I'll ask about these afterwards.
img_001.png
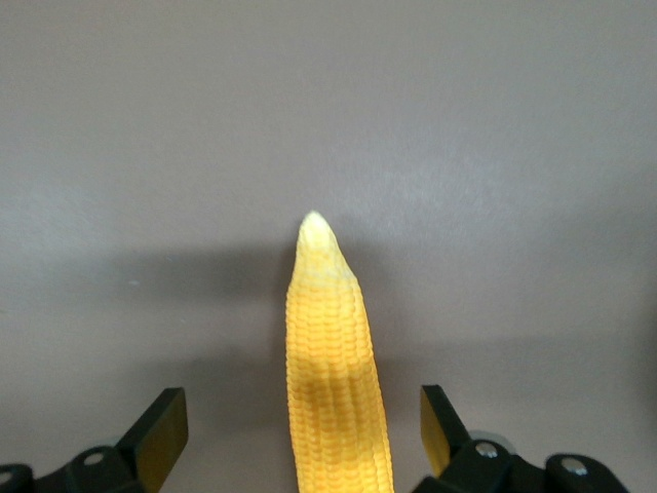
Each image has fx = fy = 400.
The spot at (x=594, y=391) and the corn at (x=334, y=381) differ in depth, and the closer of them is the corn at (x=334, y=381).
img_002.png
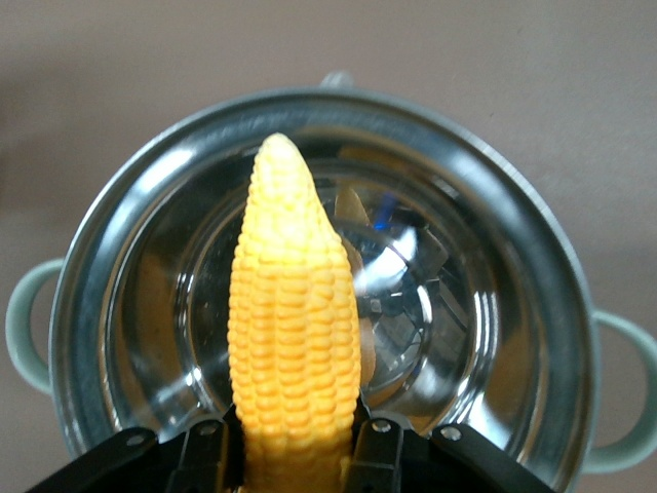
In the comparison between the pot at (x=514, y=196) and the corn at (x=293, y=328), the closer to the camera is the corn.
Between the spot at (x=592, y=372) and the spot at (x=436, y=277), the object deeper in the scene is the spot at (x=436, y=277).
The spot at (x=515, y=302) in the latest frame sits eighteen centimetres from the camera.
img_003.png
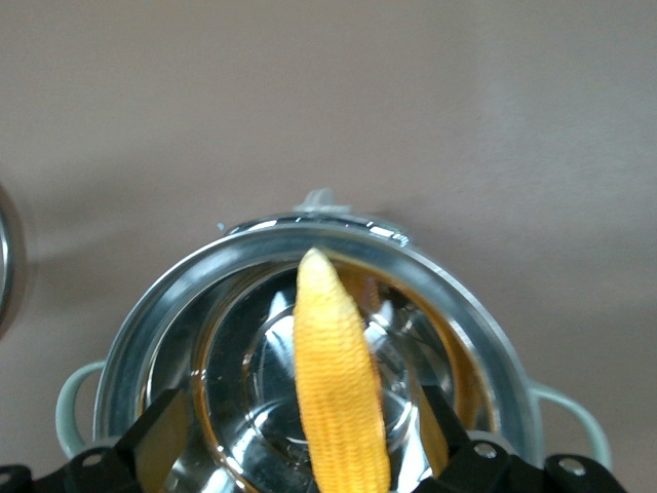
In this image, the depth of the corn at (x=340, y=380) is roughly twenty-one centimetres.
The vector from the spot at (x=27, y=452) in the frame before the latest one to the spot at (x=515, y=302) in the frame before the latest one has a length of forty-one centimetres.
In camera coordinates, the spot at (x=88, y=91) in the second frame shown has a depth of thirty-two centimetres.
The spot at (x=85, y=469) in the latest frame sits ten centimetres from the camera.
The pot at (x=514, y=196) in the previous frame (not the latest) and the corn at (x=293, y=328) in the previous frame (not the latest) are eleven centimetres apart.
